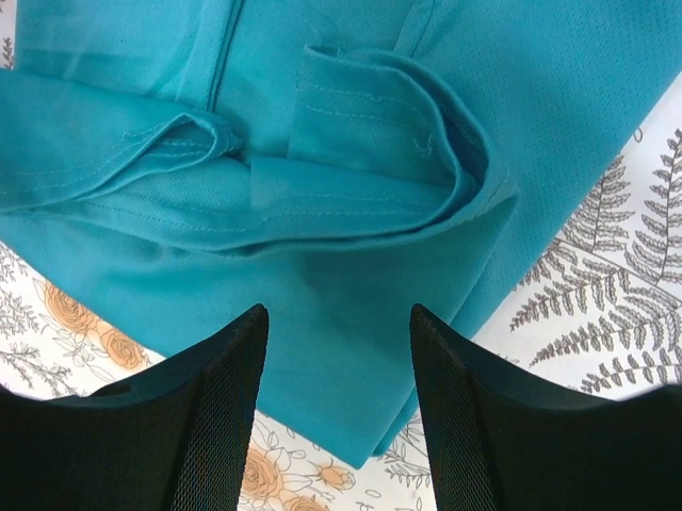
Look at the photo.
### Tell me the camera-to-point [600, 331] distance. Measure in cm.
16.0 cm or so.

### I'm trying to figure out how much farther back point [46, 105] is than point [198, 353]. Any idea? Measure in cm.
I'd say 8.2 cm.

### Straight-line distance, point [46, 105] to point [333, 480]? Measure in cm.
Best guess: 23.1 cm.

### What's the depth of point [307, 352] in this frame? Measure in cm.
I'd say 18.1 cm.

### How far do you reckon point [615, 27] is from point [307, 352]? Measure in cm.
roughly 15.6 cm

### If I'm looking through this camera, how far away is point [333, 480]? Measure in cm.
The camera is 22.9 cm from point [333, 480].

